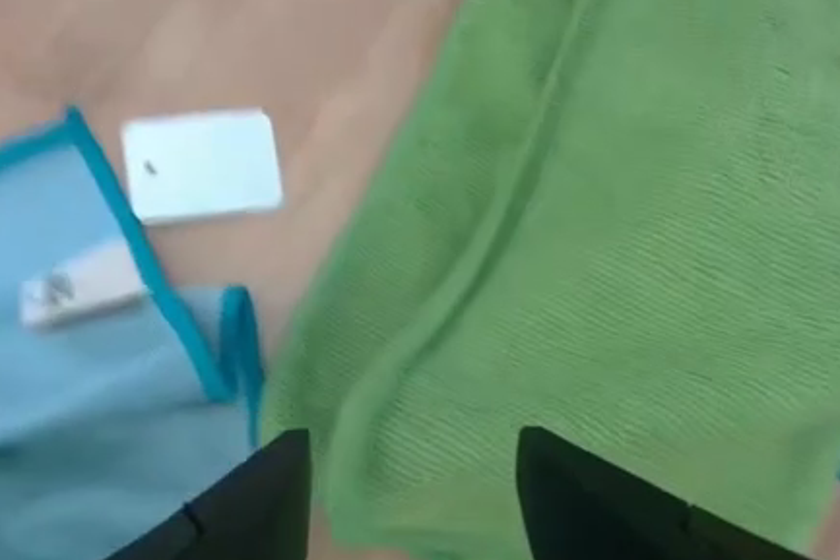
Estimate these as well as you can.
> What's the depth of the white card at (204,169) in this frame?
211mm
> Do we move right or left to line up with the white card at (204,169)?
left
